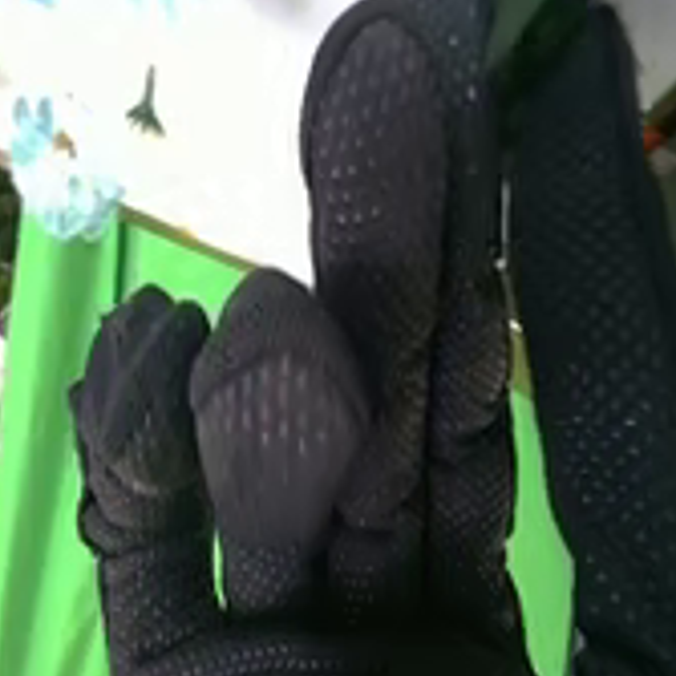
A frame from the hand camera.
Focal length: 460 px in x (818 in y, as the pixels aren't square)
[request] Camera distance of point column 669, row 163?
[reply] Around 10.1 cm
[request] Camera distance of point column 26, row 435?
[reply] Around 108.1 cm
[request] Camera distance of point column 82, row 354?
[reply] Around 112.7 cm
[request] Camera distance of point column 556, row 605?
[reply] Around 114.6 cm
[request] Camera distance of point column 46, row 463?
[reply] Around 109.3 cm
